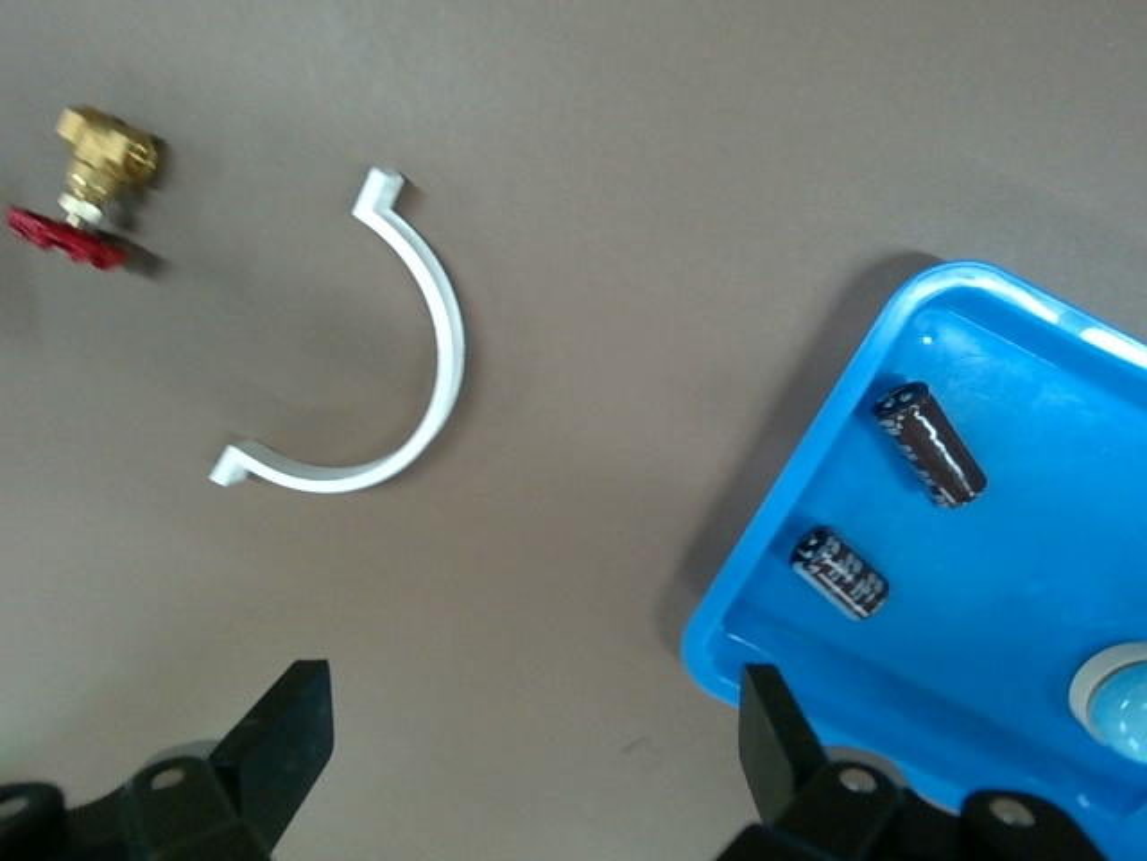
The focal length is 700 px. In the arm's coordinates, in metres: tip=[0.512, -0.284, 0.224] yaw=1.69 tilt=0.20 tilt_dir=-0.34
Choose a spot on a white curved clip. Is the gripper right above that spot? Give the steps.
White curved clip: at (248, 458)
Where the gripper would land: (596, 441)
Gap right in the picture ~ -0.193 m
Gap up in the picture ~ -0.005 m
Picture right, in the arm's axes = (cos(yaw), sin(yaw)) = (cos(1.69), sin(1.69)) = (-0.119, 0.993)
Picture up, in the arm's axes = (-sin(yaw), cos(yaw)) = (-0.993, -0.119)
Move = gap right * picture right + gap up * picture up = -0.193 * (-0.119, 0.993) + (-0.005) * (-0.993, -0.119) = (0.028, -0.191) m
Goal = tip + move = (0.512, -0.284) + (0.028, -0.191) = (0.540, -0.475) m
Length of the move = sqrt(0.028**2 + (-0.191)**2) = 0.193 m
Lined up (within 0.02 m)? 0.193 >= 0.02, so no
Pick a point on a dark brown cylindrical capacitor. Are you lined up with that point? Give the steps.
Dark brown cylindrical capacitor: at (909, 413)
Where the gripper would land: (596, 441)
Gap right in the picture ~ 0.154 m
Gap up in the picture ~ 0.024 m
Picture right, in the arm's axes = (cos(yaw), sin(yaw)) = (cos(1.69), sin(1.69)) = (-0.119, 0.993)
Picture up, in the arm's axes = (-sin(yaw), cos(yaw)) = (-0.993, -0.119)
Move = gap right * picture right + gap up * picture up = 0.154 * (-0.119, 0.993) + 0.024 * (-0.993, -0.119) = (-0.042, 0.150) m
Goal = tip + move = (0.512, -0.284) + (-0.042, 0.150) = (0.470, -0.134) m
Length of the move = sqrt((-0.042)**2 + 0.150**2) = 0.156 m
Lined up (within 0.02 m)? 0.156 >= 0.02, so no
